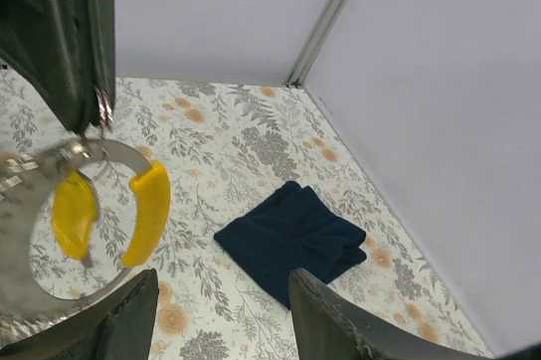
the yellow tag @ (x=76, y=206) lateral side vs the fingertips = left
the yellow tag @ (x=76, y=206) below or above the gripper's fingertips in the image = above
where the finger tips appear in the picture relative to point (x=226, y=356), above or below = above
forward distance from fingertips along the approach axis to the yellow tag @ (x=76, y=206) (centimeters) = 1.6
